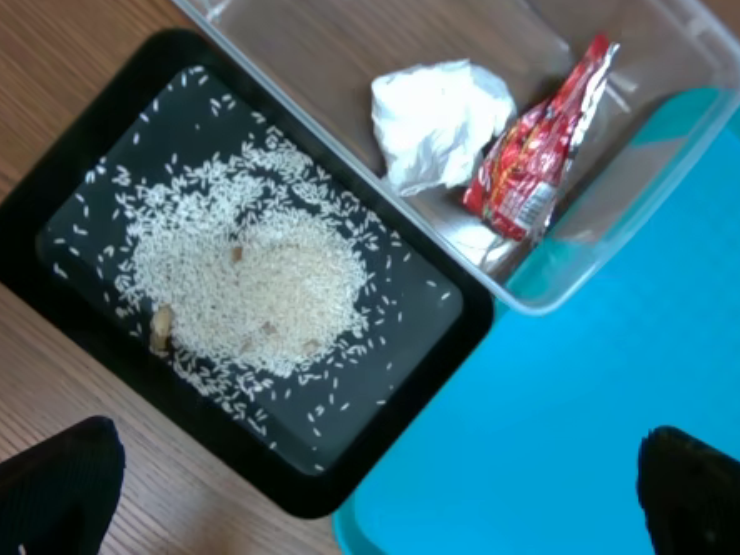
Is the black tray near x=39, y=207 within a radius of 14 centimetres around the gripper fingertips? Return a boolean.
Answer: false
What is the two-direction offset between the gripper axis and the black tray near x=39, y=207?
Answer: 21.6 centimetres left, 4.8 centimetres down
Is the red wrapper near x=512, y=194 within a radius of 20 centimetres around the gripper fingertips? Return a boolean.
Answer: false
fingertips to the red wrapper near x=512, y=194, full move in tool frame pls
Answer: 8.2 centimetres right, 4.4 centimetres down, 25.9 centimetres forward
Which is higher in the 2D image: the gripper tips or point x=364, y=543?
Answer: the gripper tips
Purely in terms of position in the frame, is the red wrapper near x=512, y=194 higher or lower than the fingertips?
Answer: higher
